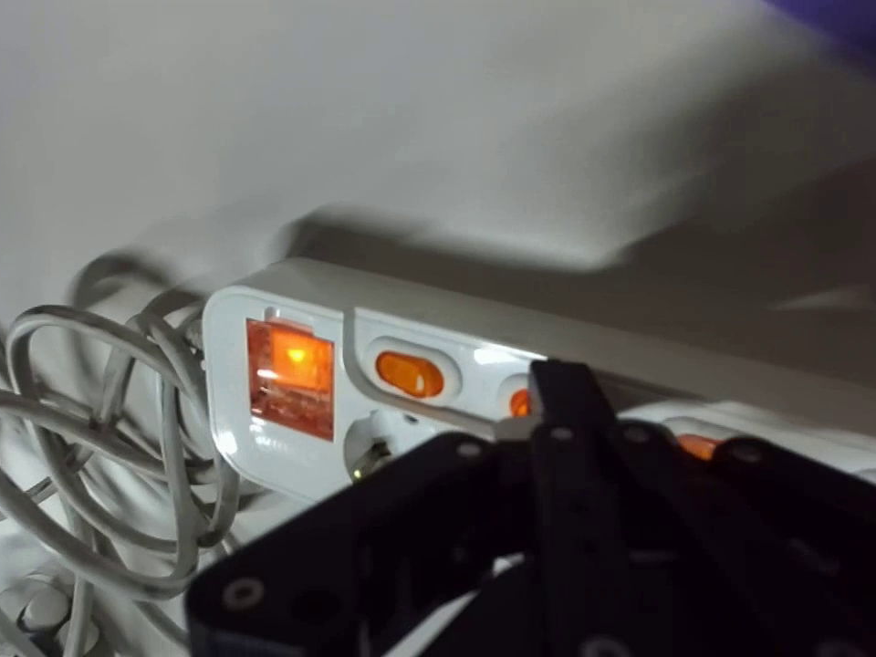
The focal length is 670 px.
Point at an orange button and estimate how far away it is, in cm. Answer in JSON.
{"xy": [408, 370], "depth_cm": 19.0}
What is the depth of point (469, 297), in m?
0.207
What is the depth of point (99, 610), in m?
0.403
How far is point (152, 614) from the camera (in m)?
0.333
